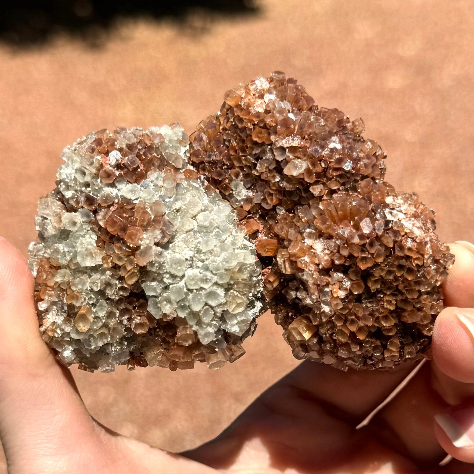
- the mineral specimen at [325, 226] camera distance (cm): 14.3
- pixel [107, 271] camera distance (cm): 14.5
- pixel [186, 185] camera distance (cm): 15.0
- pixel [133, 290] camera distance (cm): 14.7
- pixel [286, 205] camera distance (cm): 15.2
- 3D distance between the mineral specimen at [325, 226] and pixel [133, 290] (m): 0.040
